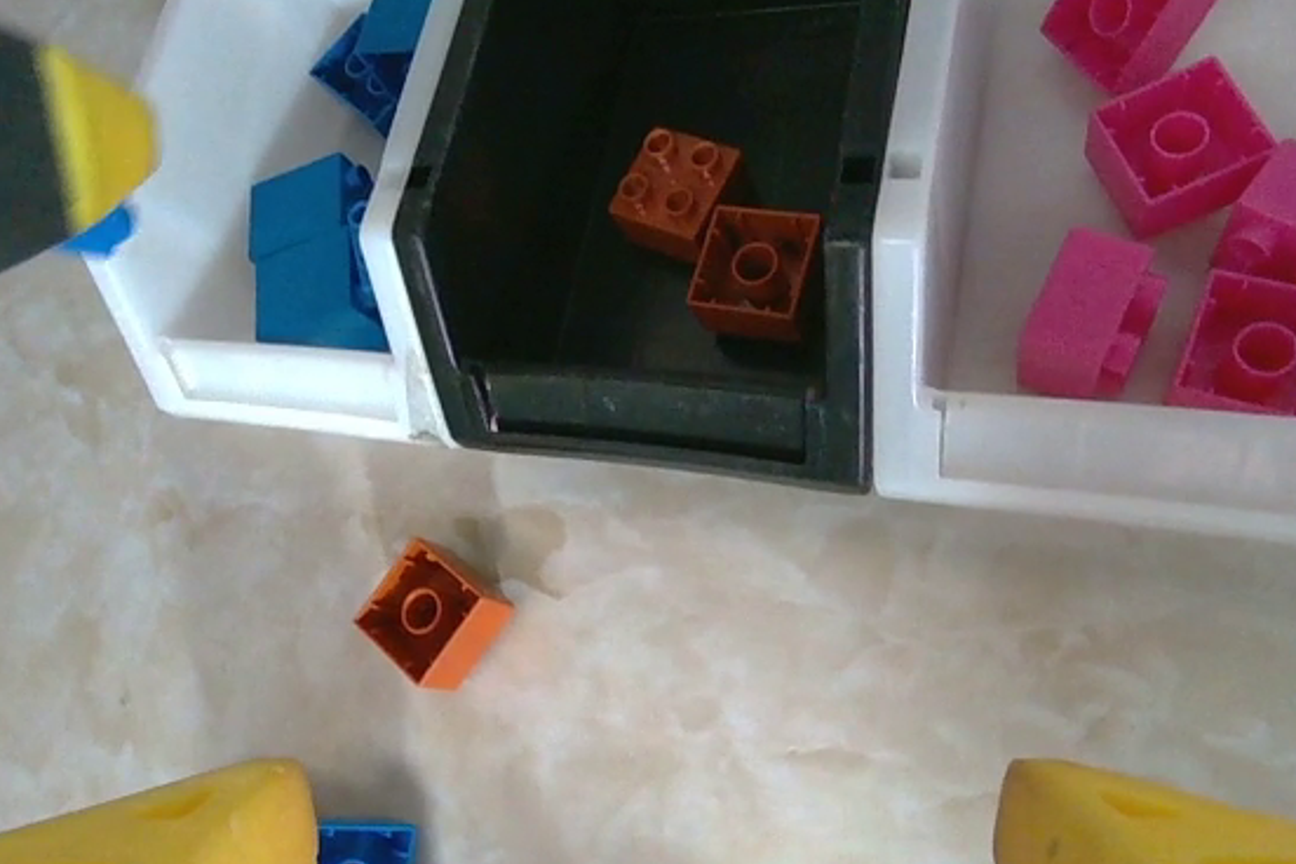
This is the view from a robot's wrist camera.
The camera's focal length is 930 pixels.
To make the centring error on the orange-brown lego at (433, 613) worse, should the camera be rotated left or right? right
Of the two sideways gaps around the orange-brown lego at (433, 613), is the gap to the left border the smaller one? yes
